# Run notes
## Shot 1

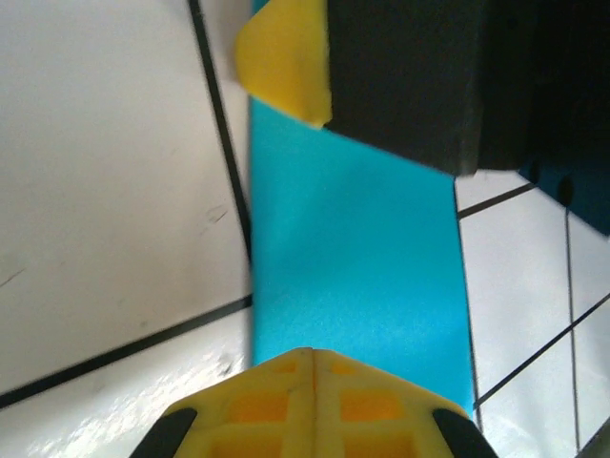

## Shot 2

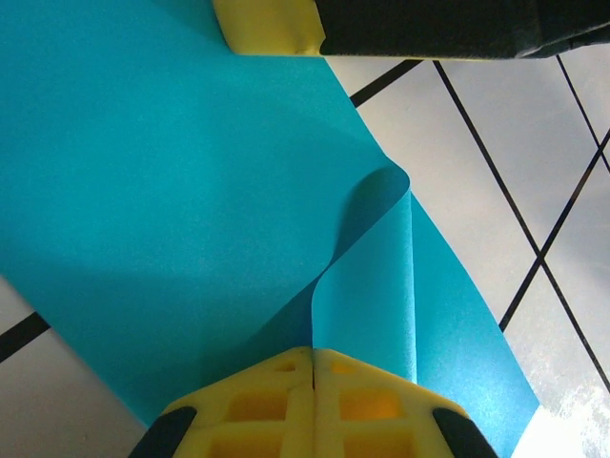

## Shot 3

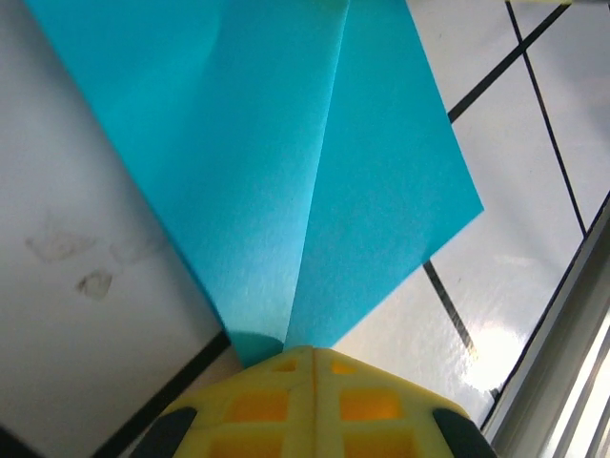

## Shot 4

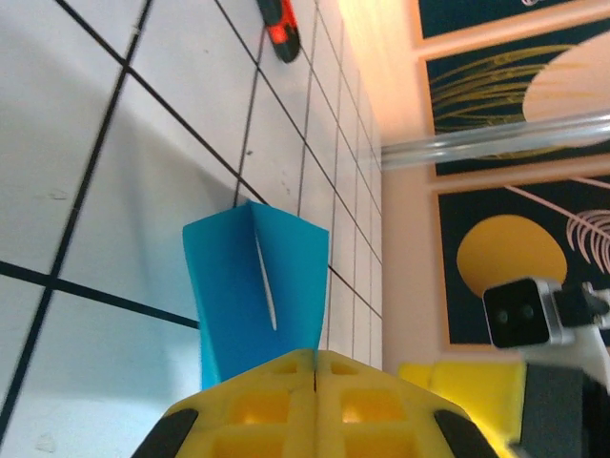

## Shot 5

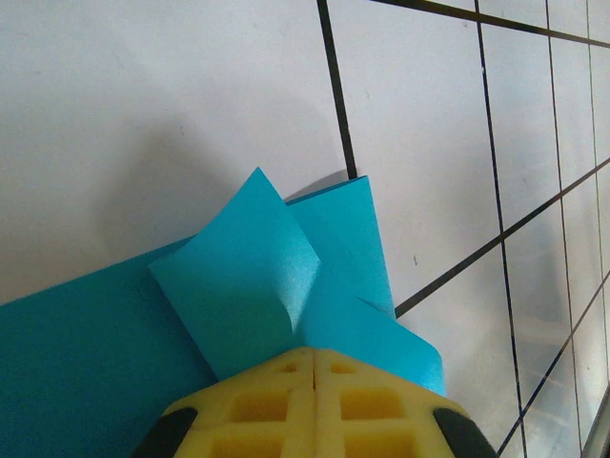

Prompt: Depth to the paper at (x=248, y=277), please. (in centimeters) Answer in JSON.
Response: {"value_cm": 8}

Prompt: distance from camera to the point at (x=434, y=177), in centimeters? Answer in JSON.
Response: {"value_cm": 14}

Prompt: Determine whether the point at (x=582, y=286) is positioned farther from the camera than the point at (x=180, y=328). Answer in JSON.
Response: {"value": true}

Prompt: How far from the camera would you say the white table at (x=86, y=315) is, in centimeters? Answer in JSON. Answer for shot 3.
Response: {"value_cm": 7}

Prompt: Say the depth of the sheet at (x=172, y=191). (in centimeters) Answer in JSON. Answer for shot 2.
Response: {"value_cm": 9}

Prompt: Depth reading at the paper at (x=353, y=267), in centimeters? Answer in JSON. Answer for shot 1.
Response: {"value_cm": 14}

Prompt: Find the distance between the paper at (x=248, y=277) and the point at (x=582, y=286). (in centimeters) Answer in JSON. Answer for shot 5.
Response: {"value_cm": 30}

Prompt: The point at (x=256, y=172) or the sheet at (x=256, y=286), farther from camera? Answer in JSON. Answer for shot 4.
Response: {"value": "point at (x=256, y=172)"}

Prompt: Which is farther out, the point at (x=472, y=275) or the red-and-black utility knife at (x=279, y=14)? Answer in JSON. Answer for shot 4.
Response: {"value": "point at (x=472, y=275)"}

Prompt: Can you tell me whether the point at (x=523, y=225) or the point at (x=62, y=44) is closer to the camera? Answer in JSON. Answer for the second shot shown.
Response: {"value": "point at (x=62, y=44)"}

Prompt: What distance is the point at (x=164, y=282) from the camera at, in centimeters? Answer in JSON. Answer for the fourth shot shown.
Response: {"value_cm": 18}

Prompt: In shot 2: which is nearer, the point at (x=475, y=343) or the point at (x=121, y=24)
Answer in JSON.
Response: {"value": "point at (x=121, y=24)"}

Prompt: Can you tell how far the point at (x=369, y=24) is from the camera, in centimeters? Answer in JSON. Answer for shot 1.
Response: {"value_cm": 8}

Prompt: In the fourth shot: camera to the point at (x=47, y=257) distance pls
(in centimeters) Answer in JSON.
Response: {"value_cm": 13}

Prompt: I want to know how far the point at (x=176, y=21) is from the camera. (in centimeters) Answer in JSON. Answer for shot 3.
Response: {"value_cm": 8}

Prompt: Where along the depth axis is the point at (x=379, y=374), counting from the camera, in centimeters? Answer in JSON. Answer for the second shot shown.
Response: {"value_cm": 8}

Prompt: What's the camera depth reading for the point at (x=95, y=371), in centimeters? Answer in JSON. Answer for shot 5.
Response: {"value_cm": 7}

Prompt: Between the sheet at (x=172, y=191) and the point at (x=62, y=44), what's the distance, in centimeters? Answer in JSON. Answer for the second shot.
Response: {"value_cm": 4}

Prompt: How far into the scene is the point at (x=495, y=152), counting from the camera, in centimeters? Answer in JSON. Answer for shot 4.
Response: {"value_cm": 78}

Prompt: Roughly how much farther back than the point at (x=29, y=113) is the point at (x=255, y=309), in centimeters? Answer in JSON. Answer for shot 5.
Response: {"value_cm": 2}

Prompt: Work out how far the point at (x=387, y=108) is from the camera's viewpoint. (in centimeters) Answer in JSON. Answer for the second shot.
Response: {"value_cm": 13}

